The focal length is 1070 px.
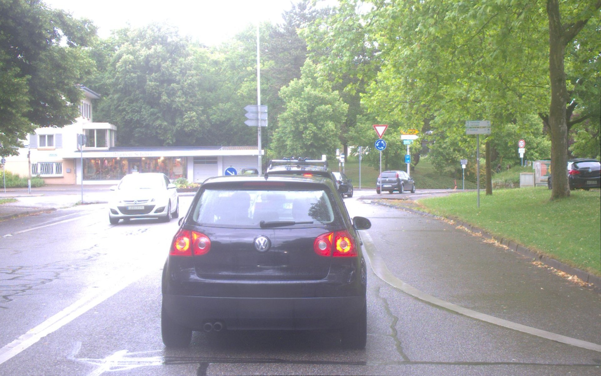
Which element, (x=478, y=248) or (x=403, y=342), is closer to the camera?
(x=403, y=342)

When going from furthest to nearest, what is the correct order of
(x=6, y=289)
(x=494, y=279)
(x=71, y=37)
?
(x=71, y=37)
(x=494, y=279)
(x=6, y=289)

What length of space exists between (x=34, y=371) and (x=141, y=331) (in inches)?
84.5

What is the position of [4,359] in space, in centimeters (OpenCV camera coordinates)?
(-236, 140, 860)

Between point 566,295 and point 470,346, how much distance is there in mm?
4813

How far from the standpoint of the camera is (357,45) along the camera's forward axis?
31287 millimetres

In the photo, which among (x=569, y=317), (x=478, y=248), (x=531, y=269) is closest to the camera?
(x=569, y=317)

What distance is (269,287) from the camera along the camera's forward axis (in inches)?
328

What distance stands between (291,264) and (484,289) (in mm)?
6379

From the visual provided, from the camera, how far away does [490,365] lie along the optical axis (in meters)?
8.66

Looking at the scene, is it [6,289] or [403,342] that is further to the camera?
[6,289]

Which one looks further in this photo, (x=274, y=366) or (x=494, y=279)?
(x=494, y=279)

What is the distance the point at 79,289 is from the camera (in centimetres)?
1380

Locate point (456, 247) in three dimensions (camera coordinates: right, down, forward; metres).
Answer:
(3.22, 1.28, 21.79)

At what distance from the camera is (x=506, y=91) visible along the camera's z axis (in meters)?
39.7

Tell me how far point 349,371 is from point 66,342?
2.70 metres

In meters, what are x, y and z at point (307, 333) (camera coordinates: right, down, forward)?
(0.07, 1.16, 8.40)

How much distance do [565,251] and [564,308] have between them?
6.12 m

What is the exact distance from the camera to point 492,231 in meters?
26.5

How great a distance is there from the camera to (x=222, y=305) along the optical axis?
8308 mm

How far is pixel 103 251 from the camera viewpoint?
20341 millimetres

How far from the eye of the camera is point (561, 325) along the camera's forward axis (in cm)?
1094

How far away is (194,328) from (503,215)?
23974 mm
